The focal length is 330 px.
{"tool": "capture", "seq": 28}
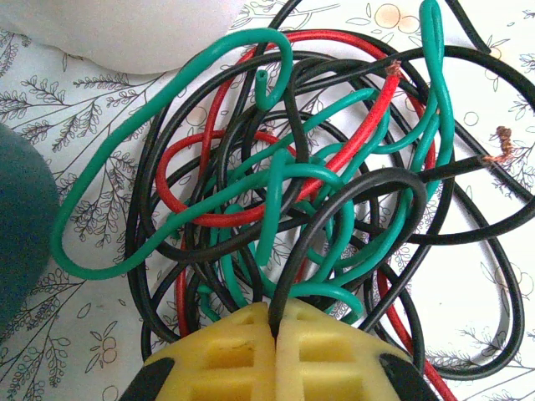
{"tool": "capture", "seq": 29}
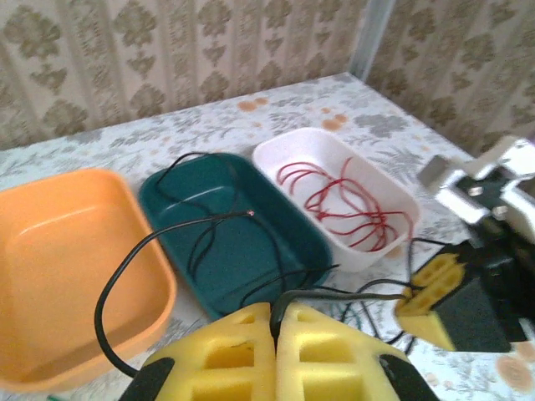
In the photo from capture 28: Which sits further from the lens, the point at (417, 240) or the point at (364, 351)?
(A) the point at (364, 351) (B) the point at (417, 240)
(B) the point at (417, 240)
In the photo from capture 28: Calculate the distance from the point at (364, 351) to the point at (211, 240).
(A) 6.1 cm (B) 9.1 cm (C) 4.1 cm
(A) 6.1 cm
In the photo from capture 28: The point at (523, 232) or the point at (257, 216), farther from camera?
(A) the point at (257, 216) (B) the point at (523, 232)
(B) the point at (523, 232)
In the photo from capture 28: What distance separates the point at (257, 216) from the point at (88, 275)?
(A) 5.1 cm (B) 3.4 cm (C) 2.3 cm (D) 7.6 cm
(A) 5.1 cm
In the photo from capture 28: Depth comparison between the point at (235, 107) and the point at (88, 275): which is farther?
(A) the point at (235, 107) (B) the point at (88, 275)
(A) the point at (235, 107)
